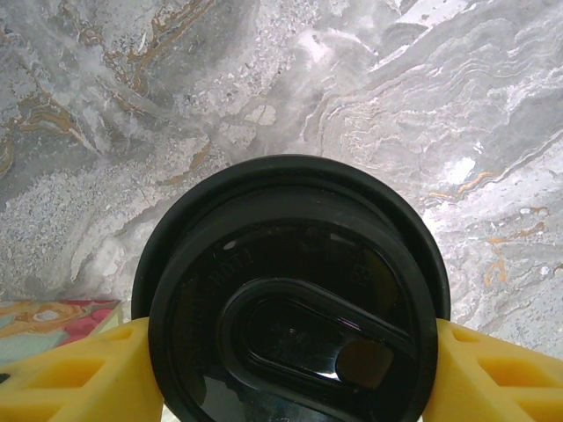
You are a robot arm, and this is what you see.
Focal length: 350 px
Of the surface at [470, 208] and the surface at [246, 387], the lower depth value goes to the surface at [246, 387].
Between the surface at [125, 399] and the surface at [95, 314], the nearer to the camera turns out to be the surface at [125, 399].
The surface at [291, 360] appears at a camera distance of 8.9 centimeters.
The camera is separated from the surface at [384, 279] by 8.2 centimeters.
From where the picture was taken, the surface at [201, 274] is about 8.2 centimeters away.
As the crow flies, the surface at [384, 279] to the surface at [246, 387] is 4.4 centimeters.
